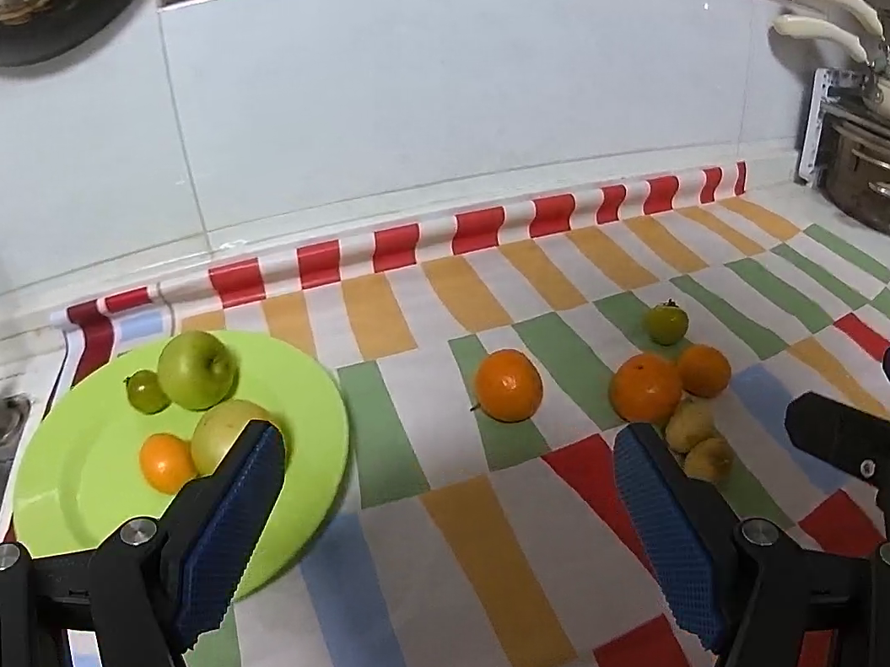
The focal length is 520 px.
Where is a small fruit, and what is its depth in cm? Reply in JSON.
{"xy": [508, 386], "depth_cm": 27.7}
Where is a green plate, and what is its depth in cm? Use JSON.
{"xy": [77, 485], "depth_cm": 24.0}
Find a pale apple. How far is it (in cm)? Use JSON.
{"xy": [194, 371], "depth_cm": 28.2}
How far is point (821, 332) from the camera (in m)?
0.335
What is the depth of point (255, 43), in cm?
33.2
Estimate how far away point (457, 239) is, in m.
0.452
